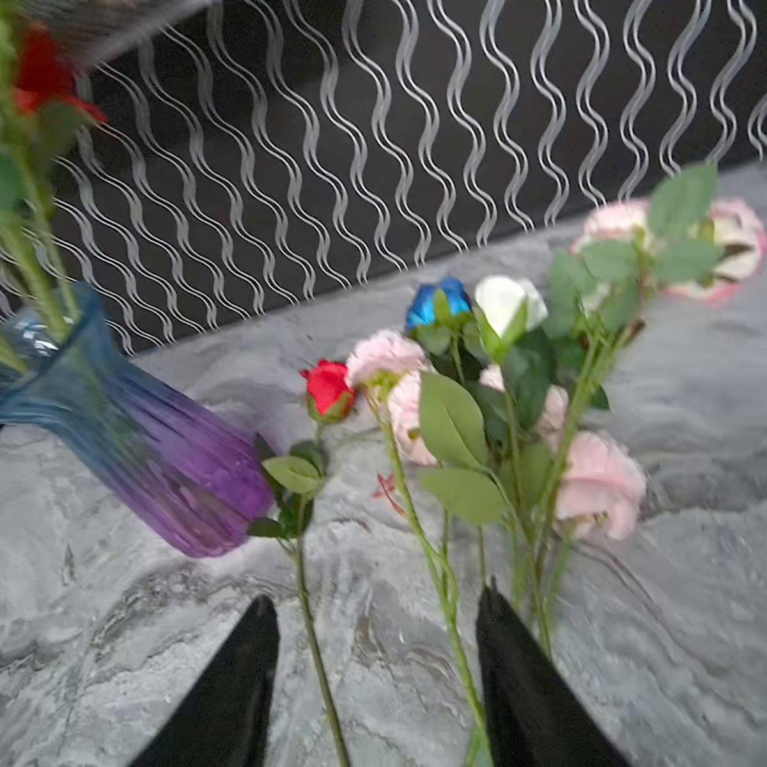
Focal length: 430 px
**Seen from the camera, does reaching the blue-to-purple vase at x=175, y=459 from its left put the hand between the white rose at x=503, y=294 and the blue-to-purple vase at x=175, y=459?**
No.

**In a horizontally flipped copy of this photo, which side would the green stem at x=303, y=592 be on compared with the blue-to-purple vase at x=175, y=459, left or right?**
Left.

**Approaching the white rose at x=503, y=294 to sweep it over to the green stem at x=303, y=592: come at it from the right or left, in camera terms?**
Right.

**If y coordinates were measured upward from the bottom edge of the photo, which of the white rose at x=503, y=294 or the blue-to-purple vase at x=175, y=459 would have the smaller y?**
The blue-to-purple vase.

